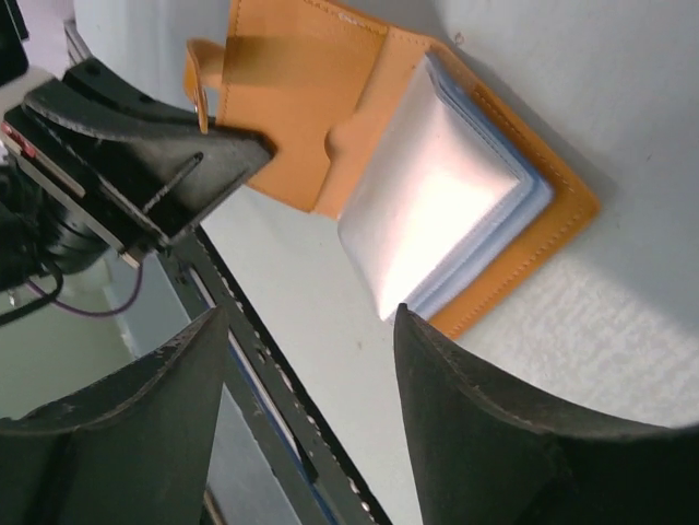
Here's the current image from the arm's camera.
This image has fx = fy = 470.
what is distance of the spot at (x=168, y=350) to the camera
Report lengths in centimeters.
10.1 cm.
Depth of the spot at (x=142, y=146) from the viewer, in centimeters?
22.3 cm.
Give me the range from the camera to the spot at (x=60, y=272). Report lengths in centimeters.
29.4 cm.
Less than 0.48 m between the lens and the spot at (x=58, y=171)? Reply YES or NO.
YES.
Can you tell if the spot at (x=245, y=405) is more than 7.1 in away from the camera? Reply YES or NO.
YES.
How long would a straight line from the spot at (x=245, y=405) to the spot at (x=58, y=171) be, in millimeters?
274 mm.
